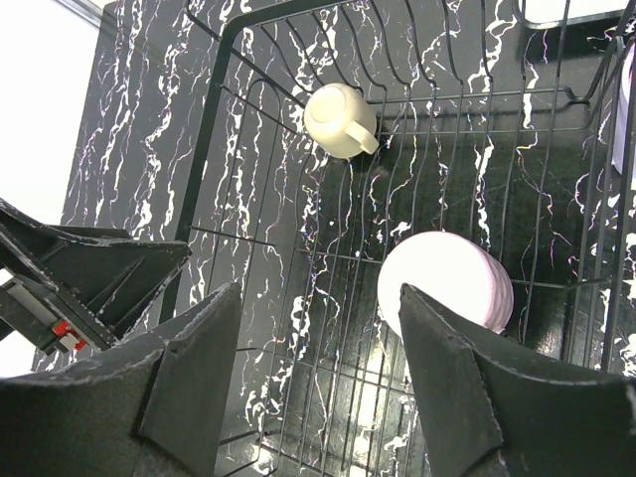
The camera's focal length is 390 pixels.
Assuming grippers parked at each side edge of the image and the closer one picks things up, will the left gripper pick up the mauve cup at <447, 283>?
No
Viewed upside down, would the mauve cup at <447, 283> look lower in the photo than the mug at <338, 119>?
No
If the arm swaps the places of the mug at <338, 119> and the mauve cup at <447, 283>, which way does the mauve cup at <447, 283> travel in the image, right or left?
Left
